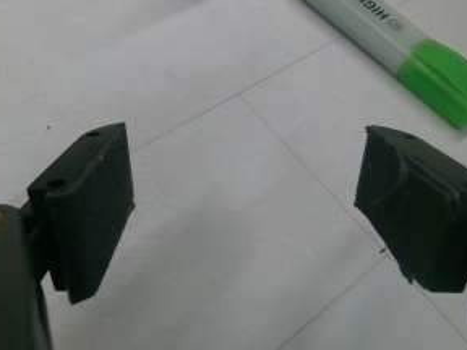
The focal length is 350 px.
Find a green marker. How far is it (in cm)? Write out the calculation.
Pixel: (443, 78)
Opposite edges: (381, 62), (412, 24)
Span in pixels = √((412 - 381)² + (62 - 24)²) = 49 px
Actual span ≈ 2.3 cm
Depth = focal length · actual span / span in pixels = 350 · 2.3 / 49 = 16.4 cm
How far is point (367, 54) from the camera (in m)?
0.177
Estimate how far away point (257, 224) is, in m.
0.133
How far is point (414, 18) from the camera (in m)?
0.189
